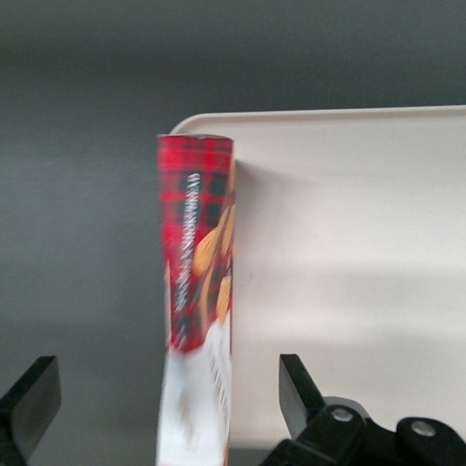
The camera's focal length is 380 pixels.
Input: Where does the red cookie box at (195, 290) sit relative to the end effector, in its frame, along all three axes? Use a full sentence.
Output: I can touch the red cookie box at (195, 290) with my fingertips by moving 1.3 cm right, 1.6 cm up and 4.7 cm forward.
